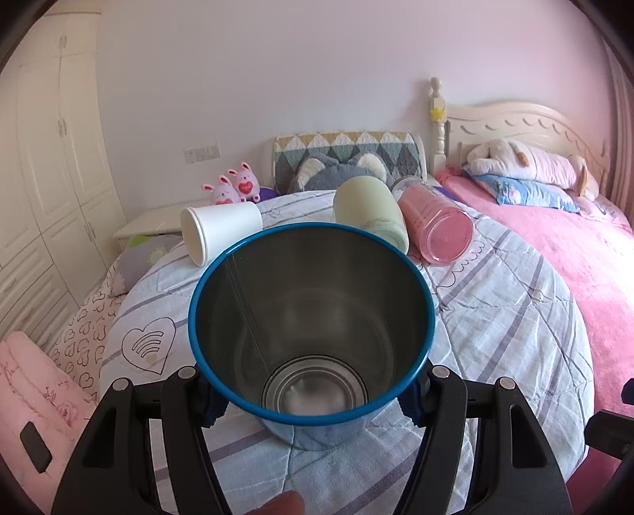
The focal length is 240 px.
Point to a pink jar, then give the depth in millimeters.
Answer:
(436,224), 216 millimeters

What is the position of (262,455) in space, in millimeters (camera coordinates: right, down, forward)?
(-28, 110, 104)

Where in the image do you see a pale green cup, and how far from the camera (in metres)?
(371, 212), 0.226 metres

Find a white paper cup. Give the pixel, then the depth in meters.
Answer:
(220, 234), 0.265 meters

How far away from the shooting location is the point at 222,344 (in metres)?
0.084

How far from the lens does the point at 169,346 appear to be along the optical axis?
0.174 metres

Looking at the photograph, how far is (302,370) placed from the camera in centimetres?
12.0

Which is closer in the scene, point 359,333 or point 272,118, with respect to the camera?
point 359,333

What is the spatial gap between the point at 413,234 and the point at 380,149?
0.891 m

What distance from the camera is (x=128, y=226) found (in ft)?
4.276

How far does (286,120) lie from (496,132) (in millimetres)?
1147

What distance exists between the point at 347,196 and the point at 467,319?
178 millimetres

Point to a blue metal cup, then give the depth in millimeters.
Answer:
(311, 317), 111 millimeters

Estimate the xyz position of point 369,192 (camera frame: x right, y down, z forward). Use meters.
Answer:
(0.063, -0.074, 0.253)

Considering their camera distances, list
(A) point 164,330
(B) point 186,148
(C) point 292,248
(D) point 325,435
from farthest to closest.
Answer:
(B) point 186,148, (A) point 164,330, (C) point 292,248, (D) point 325,435

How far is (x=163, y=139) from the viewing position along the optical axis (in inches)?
48.57

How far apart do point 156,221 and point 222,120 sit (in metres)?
0.720

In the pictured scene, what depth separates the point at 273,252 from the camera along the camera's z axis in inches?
3.58

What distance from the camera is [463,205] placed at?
374mm

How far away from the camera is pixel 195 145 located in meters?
1.246

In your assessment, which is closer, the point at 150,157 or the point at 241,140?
the point at 241,140
